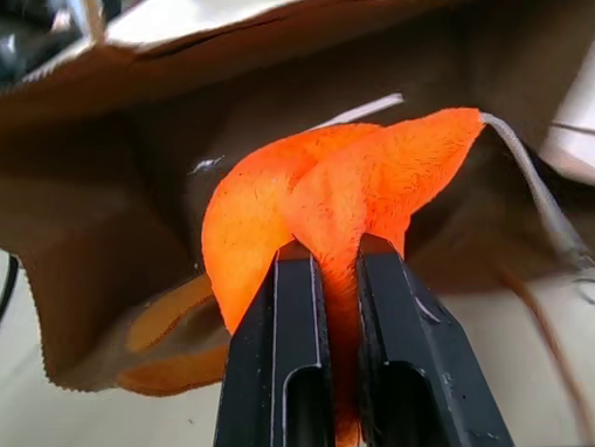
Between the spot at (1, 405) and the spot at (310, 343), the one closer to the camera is the spot at (310, 343).
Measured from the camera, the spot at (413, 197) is 4.0 inches away.
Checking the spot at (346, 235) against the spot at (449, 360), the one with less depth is the spot at (449, 360).
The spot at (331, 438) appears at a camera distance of 2.5 inches.
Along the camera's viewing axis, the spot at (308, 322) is 2.7 inches out.
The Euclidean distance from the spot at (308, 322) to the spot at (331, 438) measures 0.6 inches.
